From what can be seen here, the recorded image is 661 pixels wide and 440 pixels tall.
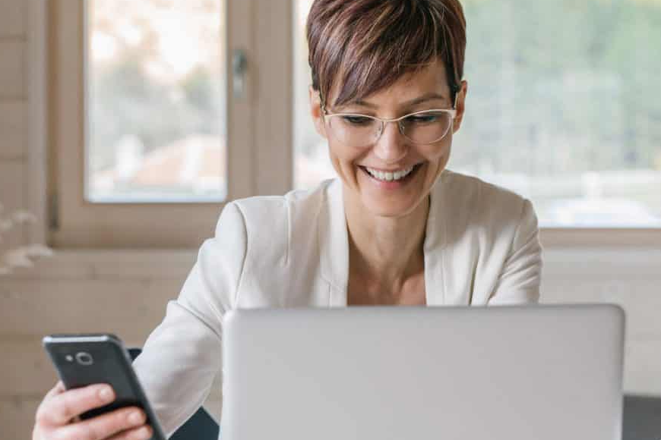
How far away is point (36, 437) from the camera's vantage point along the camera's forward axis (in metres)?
1.27

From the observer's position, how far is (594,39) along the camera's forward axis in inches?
124

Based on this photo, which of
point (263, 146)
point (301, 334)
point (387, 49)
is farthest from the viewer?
point (263, 146)

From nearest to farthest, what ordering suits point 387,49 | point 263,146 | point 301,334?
point 301,334, point 387,49, point 263,146

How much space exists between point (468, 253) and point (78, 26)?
1712 millimetres

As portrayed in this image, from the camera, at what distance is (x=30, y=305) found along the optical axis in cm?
303

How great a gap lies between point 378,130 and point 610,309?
617mm

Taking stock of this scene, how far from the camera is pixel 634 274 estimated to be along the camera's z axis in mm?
3025

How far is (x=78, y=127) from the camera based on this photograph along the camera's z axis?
3.10m

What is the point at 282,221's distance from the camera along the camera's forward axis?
167cm

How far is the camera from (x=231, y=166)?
3088mm

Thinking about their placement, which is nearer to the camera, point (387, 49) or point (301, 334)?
point (301, 334)

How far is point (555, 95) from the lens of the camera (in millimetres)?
3155

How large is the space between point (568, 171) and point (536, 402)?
2192mm

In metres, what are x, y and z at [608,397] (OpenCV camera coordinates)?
(0.24, 0.15, 1.04)

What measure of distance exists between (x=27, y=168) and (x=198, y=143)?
1.42 feet

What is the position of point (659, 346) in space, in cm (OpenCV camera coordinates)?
(82, 31, 303)

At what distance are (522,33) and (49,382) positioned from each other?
1493 millimetres

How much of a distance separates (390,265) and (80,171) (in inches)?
61.3

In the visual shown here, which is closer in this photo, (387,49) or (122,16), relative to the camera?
(387,49)

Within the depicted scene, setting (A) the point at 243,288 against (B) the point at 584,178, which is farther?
(B) the point at 584,178

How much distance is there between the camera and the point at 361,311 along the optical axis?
1.02m

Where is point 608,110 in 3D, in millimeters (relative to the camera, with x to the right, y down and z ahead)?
(716, -283, 3154)
